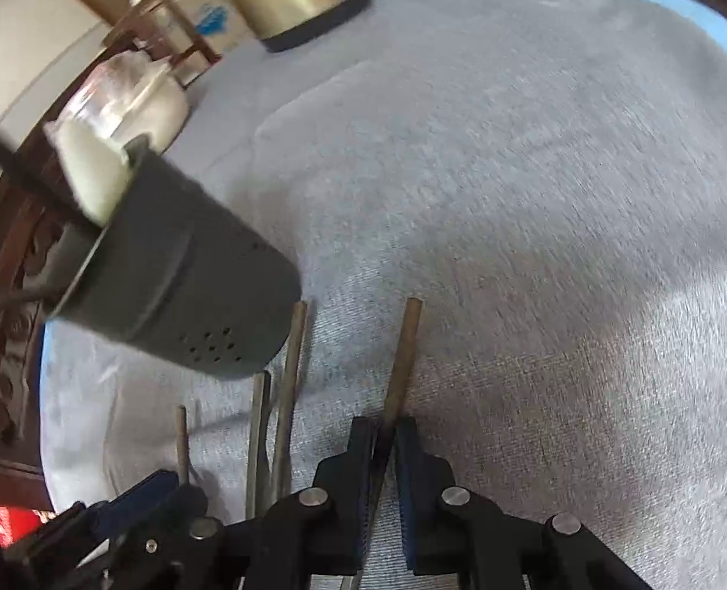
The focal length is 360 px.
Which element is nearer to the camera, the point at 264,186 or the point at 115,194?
the point at 115,194

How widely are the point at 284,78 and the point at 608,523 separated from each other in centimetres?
39.9

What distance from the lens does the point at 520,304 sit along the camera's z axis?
12.2cm

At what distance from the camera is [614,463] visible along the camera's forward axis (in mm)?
85

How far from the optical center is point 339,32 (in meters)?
0.312

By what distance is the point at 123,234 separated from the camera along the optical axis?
0.078 meters

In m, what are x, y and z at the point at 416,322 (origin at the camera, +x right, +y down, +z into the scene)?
(0.020, 0.011, 0.135)

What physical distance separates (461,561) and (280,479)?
0.094 meters

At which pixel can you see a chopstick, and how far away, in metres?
[404, 353], 0.131 metres

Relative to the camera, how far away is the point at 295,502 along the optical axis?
0.072 m

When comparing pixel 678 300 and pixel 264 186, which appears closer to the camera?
pixel 678 300

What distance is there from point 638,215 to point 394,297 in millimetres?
111

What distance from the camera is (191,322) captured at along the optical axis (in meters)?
0.110

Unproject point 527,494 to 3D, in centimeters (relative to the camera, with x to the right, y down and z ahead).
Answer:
(5.3, 6.4, 9.4)

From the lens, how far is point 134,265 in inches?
3.30

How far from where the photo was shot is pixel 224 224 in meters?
0.114

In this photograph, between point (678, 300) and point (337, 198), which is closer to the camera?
point (678, 300)

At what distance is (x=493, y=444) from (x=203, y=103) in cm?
48.6
